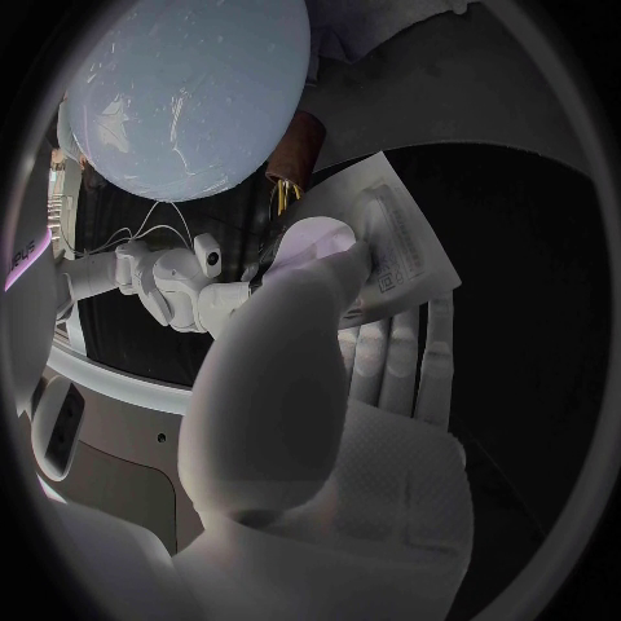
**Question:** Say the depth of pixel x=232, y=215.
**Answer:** 102.0 cm

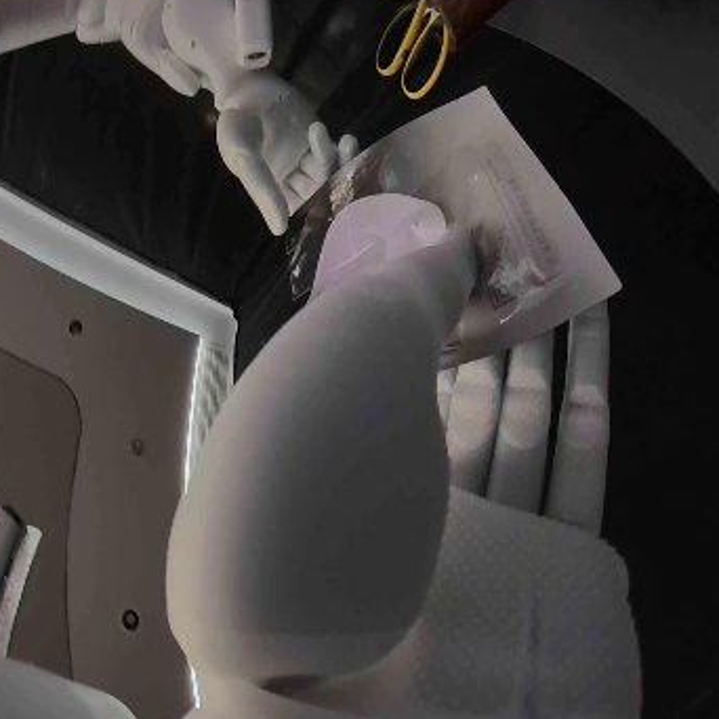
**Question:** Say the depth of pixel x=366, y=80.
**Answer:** 93.9 cm

